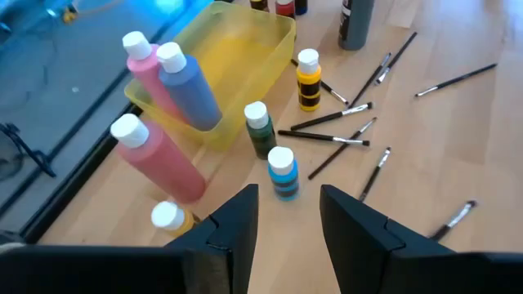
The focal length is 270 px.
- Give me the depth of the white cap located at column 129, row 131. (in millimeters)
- 245 millimeters
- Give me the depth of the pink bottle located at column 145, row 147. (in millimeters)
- 262 millimeters
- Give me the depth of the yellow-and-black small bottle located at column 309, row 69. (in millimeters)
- 350 millimeters
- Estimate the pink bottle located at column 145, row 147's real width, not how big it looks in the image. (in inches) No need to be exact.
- 2 inches
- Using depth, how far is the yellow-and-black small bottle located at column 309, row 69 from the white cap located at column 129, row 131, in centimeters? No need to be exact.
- 23 centimeters
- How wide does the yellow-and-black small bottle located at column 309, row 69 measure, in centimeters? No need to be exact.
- 3 centimeters
